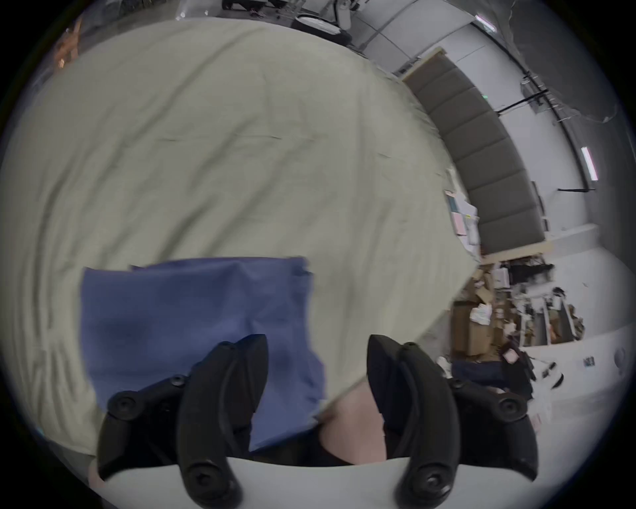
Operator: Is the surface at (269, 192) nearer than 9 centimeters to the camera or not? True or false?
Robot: false
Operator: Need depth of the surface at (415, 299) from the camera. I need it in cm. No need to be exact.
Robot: 32 centimeters
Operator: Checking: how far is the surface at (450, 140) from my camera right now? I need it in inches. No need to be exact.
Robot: 26 inches
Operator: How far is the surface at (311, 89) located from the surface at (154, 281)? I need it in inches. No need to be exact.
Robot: 17 inches
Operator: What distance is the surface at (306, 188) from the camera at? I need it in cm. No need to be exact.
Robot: 23 centimeters
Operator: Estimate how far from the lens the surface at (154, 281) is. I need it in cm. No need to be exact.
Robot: 12 centimeters
